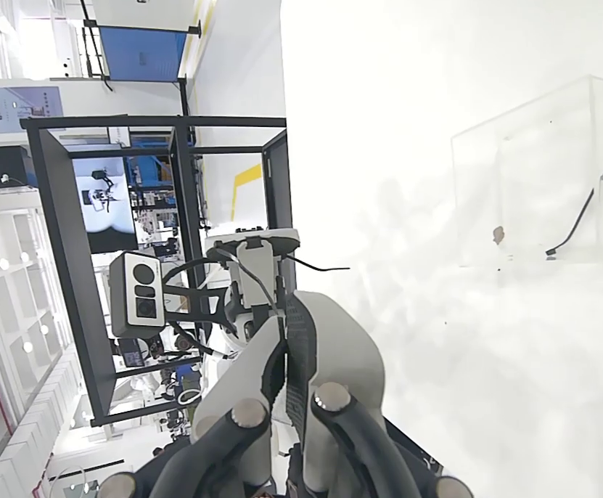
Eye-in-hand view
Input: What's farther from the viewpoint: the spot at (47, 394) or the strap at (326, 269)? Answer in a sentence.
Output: Comparing the strap at (326, 269) and the spot at (47, 394), the more distant object is the spot at (47, 394).
